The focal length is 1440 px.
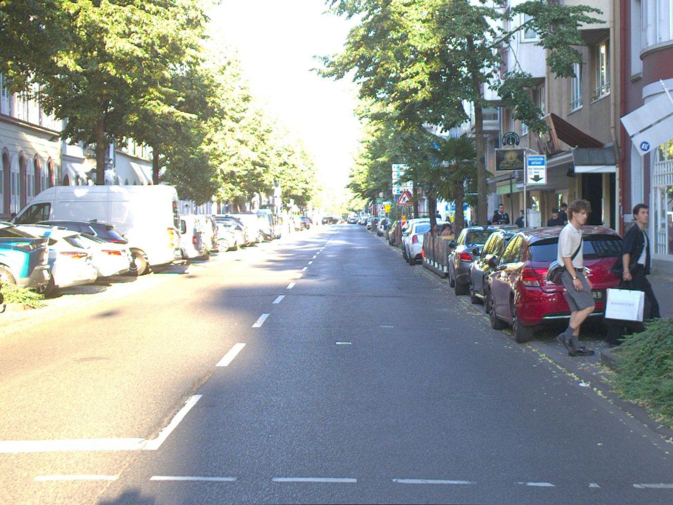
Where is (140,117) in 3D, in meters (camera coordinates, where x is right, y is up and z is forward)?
(-5.76, 3.94, 42.43)

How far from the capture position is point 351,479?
8732mm

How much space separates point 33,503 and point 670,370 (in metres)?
6.54

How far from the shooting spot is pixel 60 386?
13743 mm

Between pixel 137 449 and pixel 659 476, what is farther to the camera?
pixel 137 449

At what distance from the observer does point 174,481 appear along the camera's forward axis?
8.56 m

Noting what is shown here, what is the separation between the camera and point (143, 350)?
57.6ft

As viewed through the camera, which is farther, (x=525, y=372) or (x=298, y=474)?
(x=525, y=372)

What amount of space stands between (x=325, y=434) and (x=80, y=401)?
2885 mm

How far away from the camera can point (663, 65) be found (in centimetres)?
3173

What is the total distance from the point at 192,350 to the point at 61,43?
11.7 metres

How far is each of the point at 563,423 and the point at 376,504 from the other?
12.3 feet

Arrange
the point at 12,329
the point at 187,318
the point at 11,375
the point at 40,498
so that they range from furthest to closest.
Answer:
the point at 187,318 → the point at 12,329 → the point at 11,375 → the point at 40,498

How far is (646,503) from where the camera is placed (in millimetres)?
8219

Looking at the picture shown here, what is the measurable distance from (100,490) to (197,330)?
12.2 meters

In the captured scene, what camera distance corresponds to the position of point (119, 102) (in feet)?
147

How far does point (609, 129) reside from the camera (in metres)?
42.1

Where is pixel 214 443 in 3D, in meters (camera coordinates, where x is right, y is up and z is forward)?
(-0.84, -1.31, 9.95)

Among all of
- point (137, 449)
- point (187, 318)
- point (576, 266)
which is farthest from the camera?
point (187, 318)

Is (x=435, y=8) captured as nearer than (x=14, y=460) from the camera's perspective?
No

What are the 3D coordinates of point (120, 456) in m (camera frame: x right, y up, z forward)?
(-1.41, -1.33, 9.44)

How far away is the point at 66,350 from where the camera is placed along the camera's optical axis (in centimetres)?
1788

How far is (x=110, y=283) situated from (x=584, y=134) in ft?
50.0
